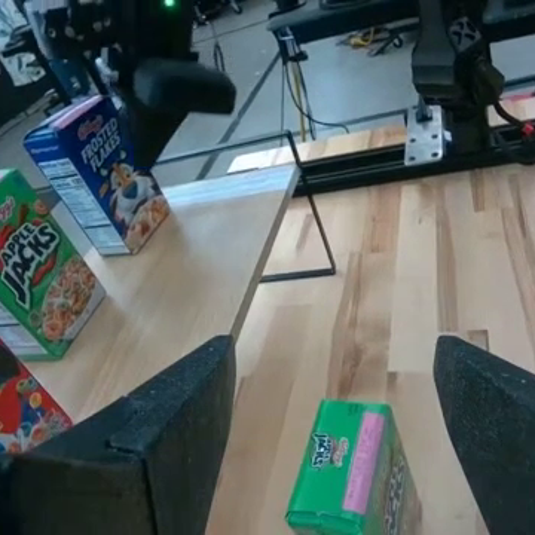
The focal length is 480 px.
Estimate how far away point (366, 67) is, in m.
3.468
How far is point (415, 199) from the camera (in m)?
0.614
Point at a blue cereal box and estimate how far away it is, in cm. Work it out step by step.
Position in the image: (78, 147)
Endpoints: (60, 112), (146, 241)
Size in pixels = sqrt((146 - 60)**2 + (241 - 112)**2) = 155 px
Actual size ~ 12.7 cm
Distance from the camera = focal length * actual size / size in pixels = 480 * 12.7 / 155 = 39.3 cm
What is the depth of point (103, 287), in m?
0.391
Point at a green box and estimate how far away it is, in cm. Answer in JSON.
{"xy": [355, 491], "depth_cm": 23.1}
